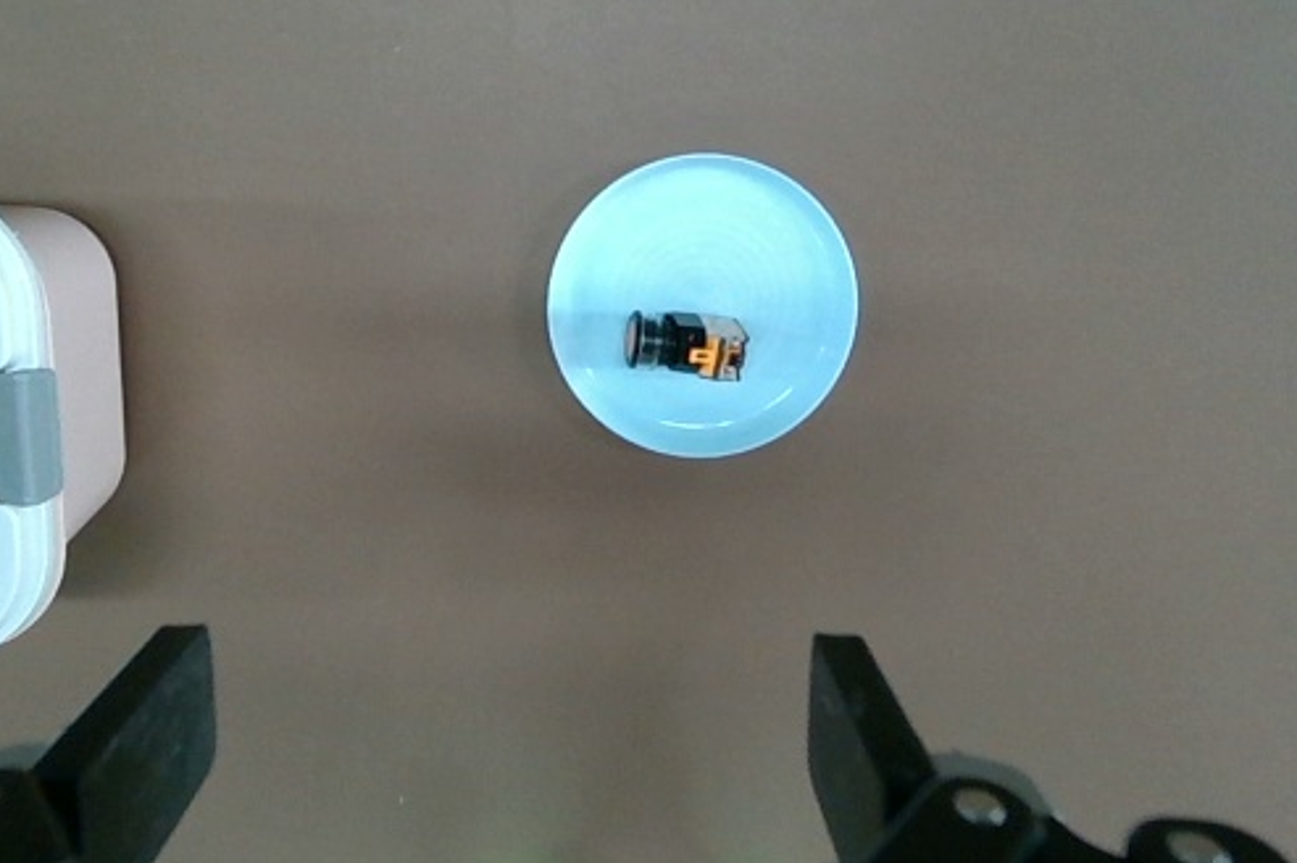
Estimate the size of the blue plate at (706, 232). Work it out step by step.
Actual size ≈ 18.6 cm
Edges: (548, 306), (858, 306)
Size in the image = 858 − 548 = 310 px
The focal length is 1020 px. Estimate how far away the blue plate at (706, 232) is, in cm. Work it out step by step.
Distance from the camera = focal length × actual size / size in the image = 1020 × 18.6 / 310 = 61.2 cm
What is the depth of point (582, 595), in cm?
65.9
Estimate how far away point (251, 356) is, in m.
0.633
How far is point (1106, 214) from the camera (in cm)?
61.6
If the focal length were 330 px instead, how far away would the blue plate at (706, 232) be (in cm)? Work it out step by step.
Distance from the camera = focal length × actual size / size in the image = 330 × 18.6 / 310 = 19.8 cm
